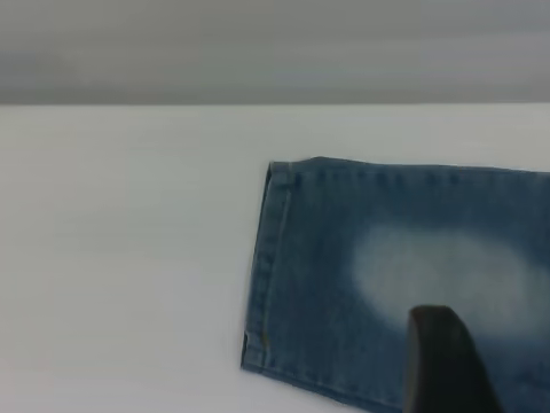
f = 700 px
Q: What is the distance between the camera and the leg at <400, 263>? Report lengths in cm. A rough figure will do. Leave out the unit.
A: 59
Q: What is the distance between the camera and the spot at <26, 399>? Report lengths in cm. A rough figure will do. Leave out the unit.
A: 52
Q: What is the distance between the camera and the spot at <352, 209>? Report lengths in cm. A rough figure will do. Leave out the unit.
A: 62
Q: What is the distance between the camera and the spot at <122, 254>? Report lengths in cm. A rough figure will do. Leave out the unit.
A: 59
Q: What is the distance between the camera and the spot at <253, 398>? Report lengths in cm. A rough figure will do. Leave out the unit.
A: 53
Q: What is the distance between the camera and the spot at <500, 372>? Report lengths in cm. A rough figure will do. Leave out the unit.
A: 54
